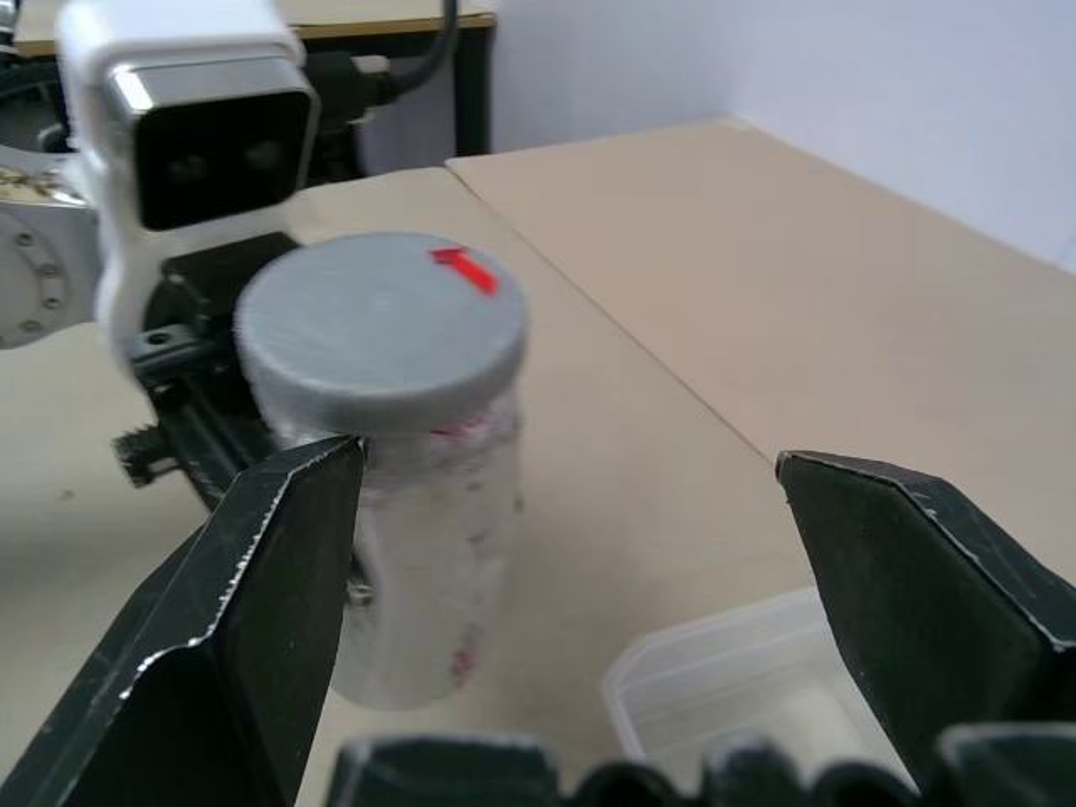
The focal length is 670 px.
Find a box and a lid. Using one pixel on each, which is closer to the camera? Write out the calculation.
Box: pixel (740, 690), depth ≈ 26.1 cm
Lid: pixel (379, 328), depth ≈ 11.1 cm
Depths: 11.1 < 26.1
Answer: lid
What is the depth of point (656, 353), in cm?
44.3
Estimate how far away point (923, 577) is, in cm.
6.9
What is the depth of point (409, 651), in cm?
14.8
